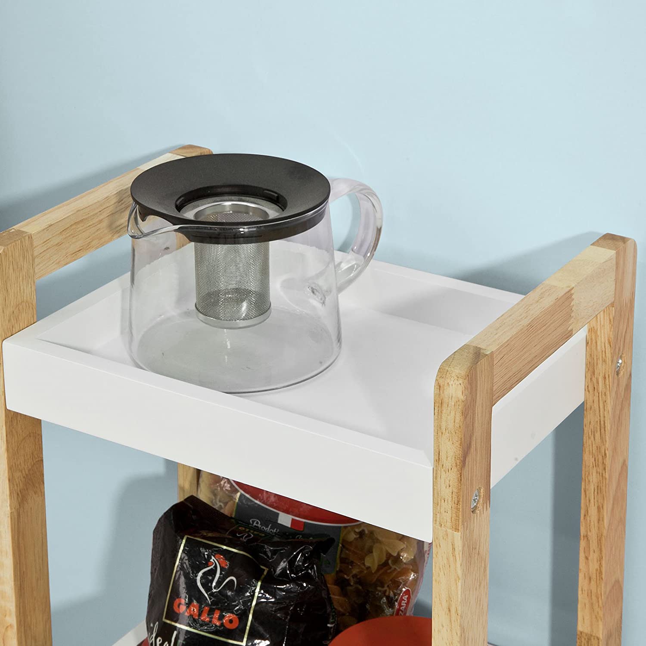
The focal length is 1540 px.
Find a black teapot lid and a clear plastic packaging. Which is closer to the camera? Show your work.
Black teapot lid: pixel (233, 184), depth ≈ 105.1 cm
Clear plastic packaging: pixel (351, 557), depth ≈ 116.0 cm
Compare the depths: 105.1 < 116.0
Closer: black teapot lid
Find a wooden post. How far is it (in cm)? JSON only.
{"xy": [461, 497], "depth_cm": 88.8}
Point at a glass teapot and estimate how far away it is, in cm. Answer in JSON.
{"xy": [240, 271], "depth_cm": 104.9}
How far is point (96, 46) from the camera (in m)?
1.241
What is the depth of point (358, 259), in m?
1.100
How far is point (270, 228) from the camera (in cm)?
96.4
